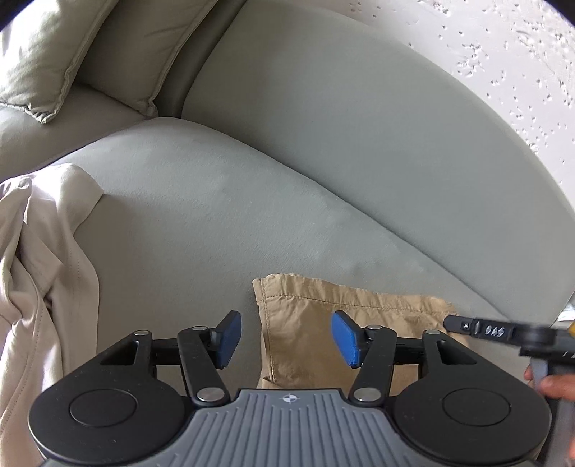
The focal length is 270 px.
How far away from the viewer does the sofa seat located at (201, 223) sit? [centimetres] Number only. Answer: 23.5
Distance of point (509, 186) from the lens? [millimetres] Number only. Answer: 304
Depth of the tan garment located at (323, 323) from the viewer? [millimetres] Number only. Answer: 204
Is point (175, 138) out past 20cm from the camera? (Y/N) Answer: Y
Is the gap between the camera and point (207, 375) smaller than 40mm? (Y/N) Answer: N
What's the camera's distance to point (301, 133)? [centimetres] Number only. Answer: 36.4
